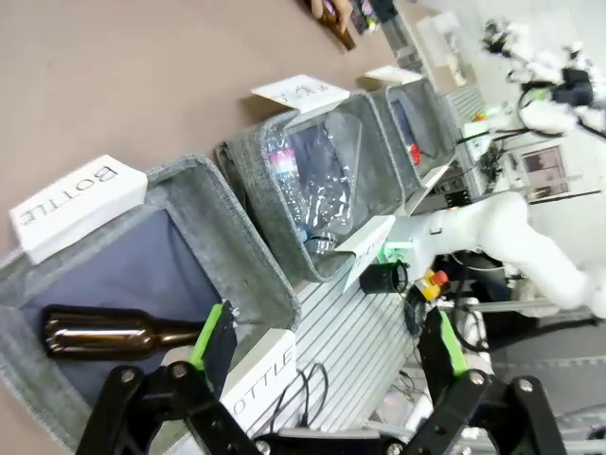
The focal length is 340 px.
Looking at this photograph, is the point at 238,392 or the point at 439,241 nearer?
the point at 238,392

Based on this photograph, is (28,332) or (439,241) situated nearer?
(28,332)

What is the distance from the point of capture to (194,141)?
0.433 m

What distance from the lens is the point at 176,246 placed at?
15.65 inches

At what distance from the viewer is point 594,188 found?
2107 millimetres

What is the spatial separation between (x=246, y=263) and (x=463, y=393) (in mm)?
331

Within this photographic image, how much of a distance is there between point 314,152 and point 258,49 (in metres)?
0.206

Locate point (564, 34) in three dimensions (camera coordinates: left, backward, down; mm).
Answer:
(-2269, -1966, -1713)

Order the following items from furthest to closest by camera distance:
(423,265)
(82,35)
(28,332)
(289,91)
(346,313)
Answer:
(423,265) > (346,313) > (289,91) > (82,35) > (28,332)

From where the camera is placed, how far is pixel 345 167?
617 mm

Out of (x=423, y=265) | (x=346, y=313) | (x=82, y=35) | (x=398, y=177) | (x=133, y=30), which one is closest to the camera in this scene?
(x=82, y=35)

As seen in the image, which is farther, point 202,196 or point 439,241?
point 439,241

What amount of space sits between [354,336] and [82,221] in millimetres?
700

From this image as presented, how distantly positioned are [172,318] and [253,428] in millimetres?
328

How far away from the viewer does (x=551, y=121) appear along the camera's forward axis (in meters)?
1.360

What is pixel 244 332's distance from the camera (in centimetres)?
41.6

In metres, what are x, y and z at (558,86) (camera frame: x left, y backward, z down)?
(-0.548, -0.543, -0.313)

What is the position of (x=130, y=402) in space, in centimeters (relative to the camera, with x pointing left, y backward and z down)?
(4.9, -8.0, 4.8)

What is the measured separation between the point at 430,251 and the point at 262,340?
656 mm

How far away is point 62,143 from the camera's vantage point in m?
0.311

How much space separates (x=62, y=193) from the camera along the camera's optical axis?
0.277 meters

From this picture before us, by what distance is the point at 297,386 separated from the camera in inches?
26.45

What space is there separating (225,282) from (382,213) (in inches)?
12.62
